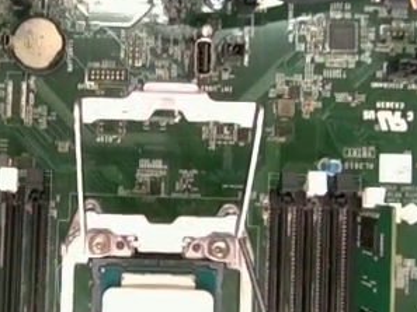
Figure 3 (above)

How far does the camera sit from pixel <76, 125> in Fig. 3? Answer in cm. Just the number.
21
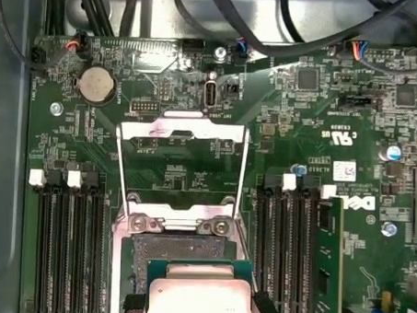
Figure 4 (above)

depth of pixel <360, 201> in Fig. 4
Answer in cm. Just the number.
22
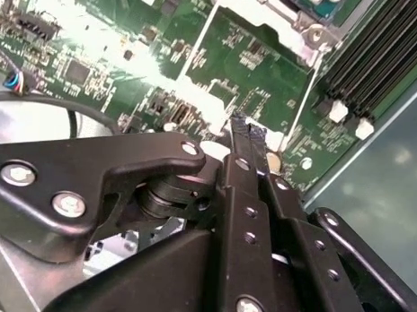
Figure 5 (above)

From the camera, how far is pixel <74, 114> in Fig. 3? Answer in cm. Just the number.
21
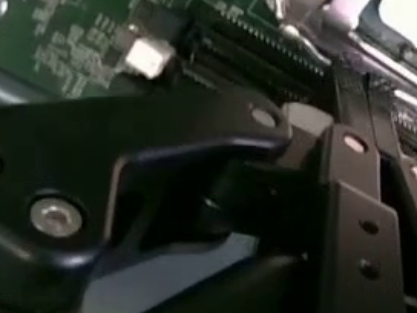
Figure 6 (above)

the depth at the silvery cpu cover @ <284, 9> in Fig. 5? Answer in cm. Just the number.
18
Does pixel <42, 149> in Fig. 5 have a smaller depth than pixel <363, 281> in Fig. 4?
Yes.
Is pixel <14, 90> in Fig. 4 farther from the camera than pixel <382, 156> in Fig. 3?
No.
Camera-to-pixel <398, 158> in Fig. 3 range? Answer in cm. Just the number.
24
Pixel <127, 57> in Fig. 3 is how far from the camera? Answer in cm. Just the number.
22
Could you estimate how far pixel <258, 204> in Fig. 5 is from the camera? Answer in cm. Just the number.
10
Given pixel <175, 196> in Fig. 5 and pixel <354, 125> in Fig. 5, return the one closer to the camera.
pixel <175, 196> in Fig. 5
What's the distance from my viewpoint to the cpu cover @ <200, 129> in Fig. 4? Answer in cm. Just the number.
17
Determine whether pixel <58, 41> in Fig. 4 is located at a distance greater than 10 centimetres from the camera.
Yes.
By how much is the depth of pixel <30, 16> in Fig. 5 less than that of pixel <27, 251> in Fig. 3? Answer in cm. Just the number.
3
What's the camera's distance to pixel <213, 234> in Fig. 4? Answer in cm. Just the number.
21
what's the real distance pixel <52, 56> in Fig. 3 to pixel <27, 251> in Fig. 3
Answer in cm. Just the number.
8
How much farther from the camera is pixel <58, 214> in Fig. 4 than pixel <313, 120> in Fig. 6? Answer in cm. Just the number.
7
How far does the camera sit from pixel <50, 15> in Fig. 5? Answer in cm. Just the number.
18
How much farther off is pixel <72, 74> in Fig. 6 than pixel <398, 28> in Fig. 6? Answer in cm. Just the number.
3
